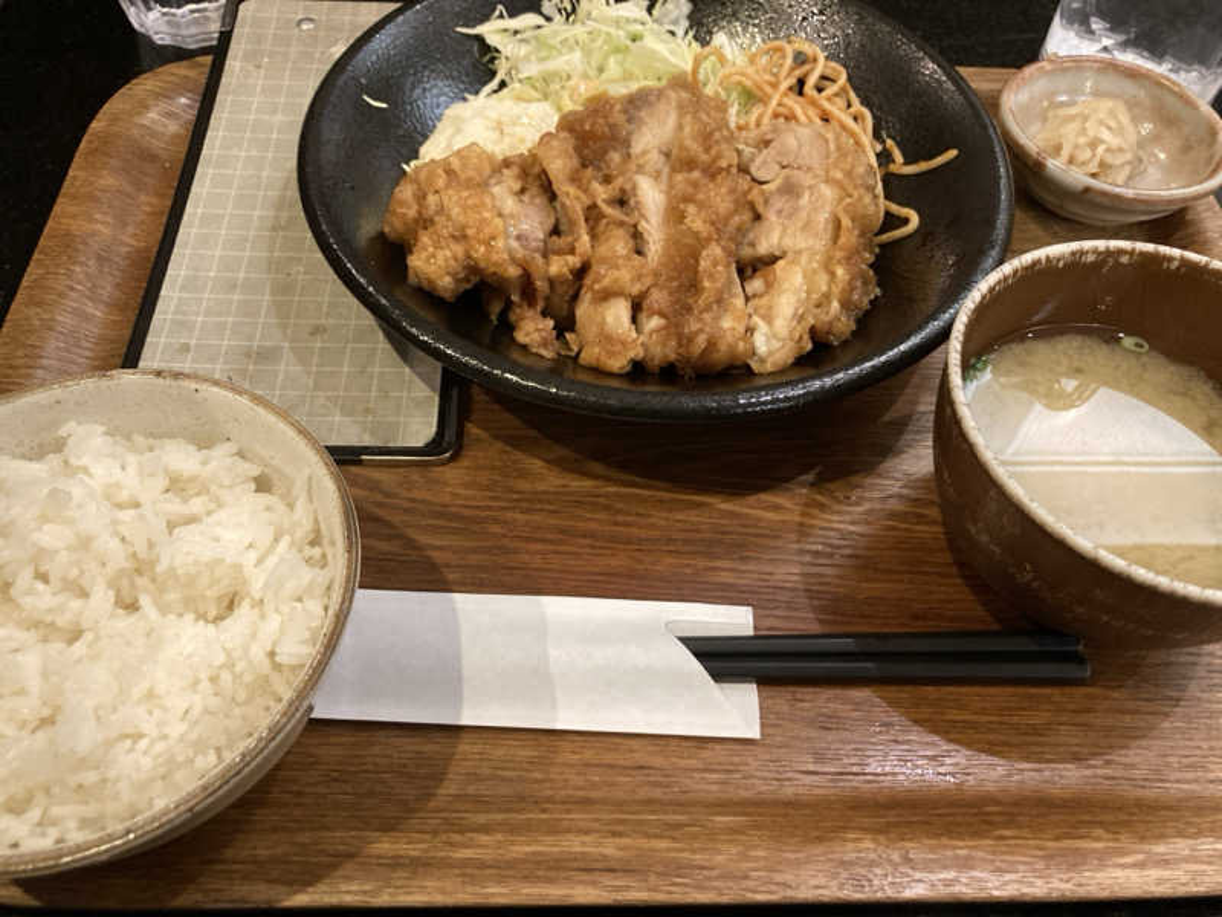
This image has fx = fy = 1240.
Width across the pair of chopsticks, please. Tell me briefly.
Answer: Probably around 1.3 centimeters.
